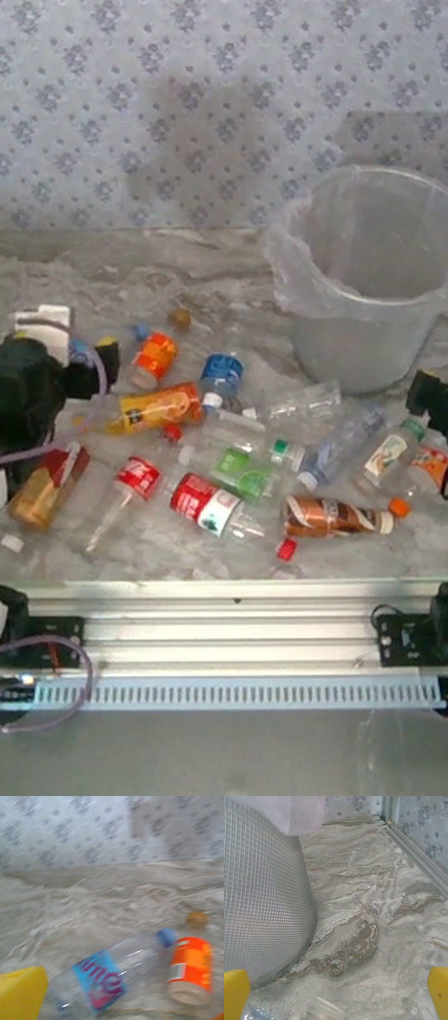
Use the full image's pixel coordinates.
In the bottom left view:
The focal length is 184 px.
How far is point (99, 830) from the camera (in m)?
0.44
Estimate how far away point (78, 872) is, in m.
0.49
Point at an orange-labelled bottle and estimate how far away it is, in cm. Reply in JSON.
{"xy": [191, 964], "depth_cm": 24.4}
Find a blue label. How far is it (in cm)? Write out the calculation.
Pixel: (100, 980)
Endpoints: (89, 956), (112, 1002)
Size in pixels = √((112 - 89)² + (1002 - 956)²) = 51 px
True size ≈ 6.6 cm
Depth = focal length × true size / size in pixels = 184 × 6.6 / 51 = 23.8 cm
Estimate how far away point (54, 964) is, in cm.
30.9
